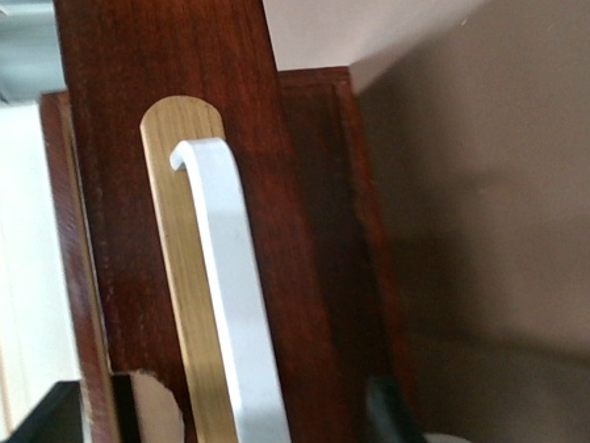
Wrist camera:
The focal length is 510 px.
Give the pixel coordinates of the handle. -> (243, 326)
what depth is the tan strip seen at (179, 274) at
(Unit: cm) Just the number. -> 15.9
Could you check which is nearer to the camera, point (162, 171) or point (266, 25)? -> point (162, 171)
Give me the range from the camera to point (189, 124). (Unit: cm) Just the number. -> 16.9
